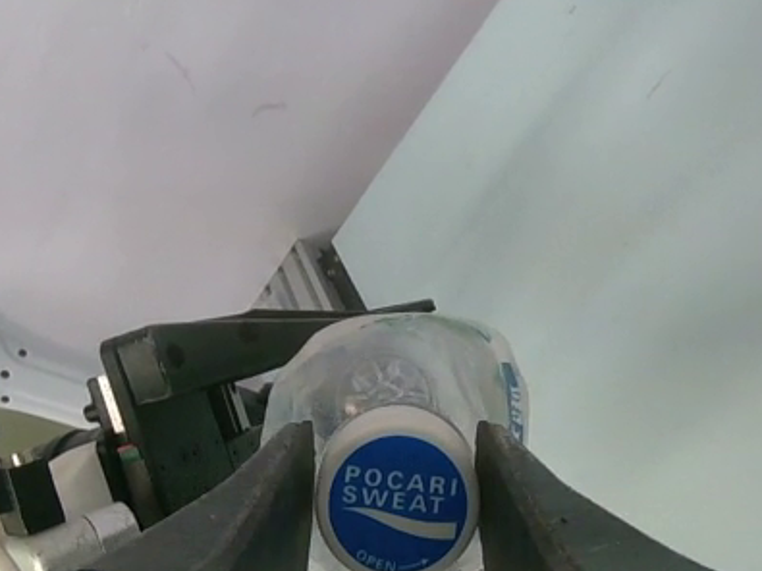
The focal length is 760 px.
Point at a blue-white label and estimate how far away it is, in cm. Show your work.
Location: (398, 498)
Edges: (349, 456), (447, 554)
Size in the image = sqrt((447 - 349)^2 + (554 - 456)^2) = 139 px
Physical size ≈ 2.3 cm
Distance from the camera = focal length * physical size / size in the image = 760 * 2.3 / 139 = 12.6 cm
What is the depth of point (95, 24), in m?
0.671
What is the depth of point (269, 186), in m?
0.836
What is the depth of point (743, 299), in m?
0.455
